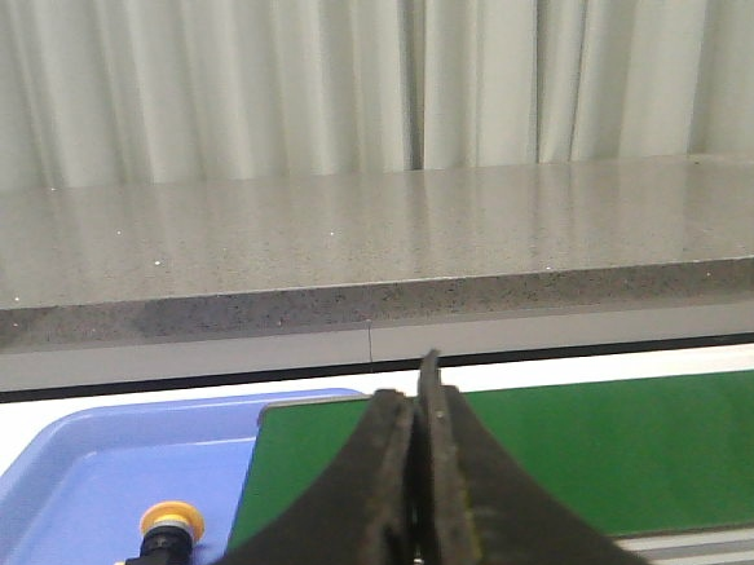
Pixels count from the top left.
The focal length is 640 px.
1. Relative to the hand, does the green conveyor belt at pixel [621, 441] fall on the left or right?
Right
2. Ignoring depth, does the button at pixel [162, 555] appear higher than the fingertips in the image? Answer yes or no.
No
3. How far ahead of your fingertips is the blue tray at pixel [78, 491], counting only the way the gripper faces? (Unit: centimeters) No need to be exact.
29 cm
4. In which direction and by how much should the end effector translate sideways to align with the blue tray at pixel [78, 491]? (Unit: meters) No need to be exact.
0.24 m to the left
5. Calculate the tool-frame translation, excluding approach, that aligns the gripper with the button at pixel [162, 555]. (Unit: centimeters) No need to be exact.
14 cm to the left and 20 cm down
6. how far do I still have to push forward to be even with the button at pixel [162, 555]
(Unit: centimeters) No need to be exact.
20 cm
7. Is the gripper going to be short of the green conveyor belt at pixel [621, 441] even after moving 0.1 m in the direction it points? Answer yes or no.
Yes
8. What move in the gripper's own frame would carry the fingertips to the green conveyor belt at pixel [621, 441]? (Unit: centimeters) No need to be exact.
13 cm to the right, 15 cm down and 23 cm forward
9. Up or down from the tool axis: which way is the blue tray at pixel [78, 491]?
Down
